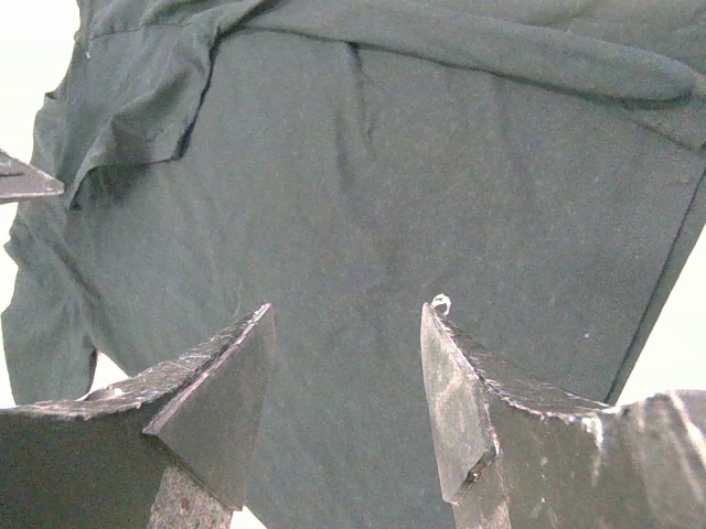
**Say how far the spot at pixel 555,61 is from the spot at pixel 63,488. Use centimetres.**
28.7 cm.

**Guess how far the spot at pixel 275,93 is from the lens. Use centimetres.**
37.2 cm.

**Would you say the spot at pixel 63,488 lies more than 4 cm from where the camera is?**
Yes.

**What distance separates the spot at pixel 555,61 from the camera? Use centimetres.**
25.0 cm.

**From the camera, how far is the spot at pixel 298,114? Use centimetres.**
35.7 cm.

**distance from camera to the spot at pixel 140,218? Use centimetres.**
44.2 cm.

